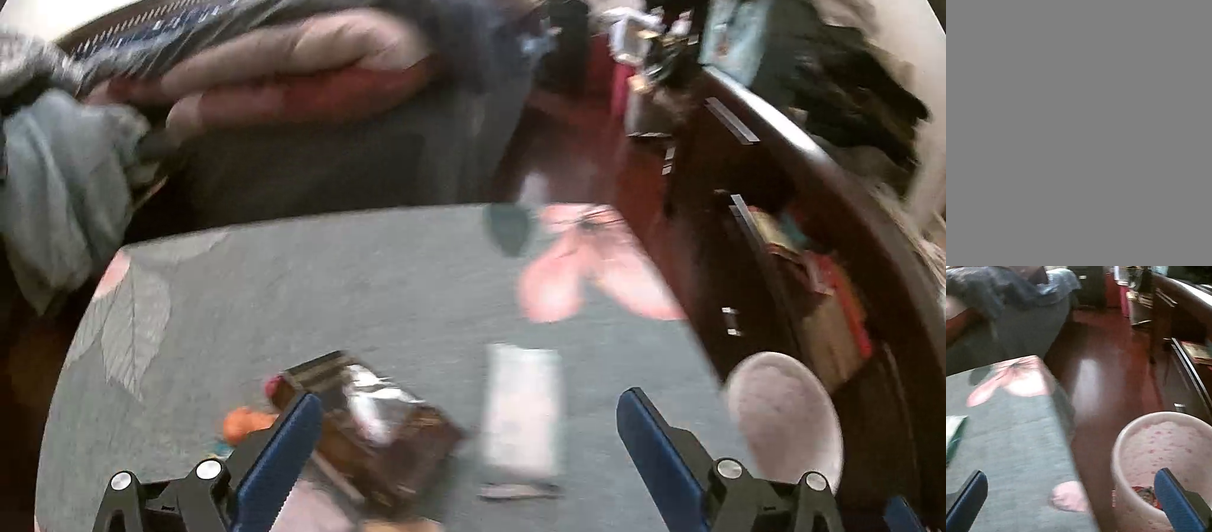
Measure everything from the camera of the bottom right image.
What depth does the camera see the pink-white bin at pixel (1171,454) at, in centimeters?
44.1 cm.
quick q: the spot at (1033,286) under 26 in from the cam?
Nope.
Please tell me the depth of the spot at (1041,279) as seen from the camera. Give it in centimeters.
93.9 cm.
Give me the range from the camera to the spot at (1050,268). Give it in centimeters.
260.4 cm.
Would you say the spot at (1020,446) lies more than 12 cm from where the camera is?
Yep.
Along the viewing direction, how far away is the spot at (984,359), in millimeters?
620 mm.
